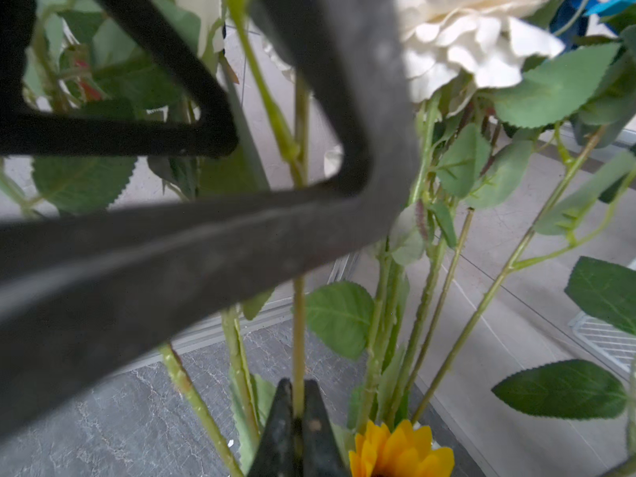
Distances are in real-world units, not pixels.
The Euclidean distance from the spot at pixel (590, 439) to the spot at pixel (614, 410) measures 32.1 cm.
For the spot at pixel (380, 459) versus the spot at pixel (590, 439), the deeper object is the spot at pixel (590, 439).
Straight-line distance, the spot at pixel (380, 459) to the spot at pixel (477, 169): 14.1 cm.
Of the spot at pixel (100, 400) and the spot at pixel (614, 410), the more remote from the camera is the spot at pixel (100, 400).
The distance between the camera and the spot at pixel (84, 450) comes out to 30.6 cm.
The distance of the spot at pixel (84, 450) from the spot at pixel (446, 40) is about 49.6 cm.
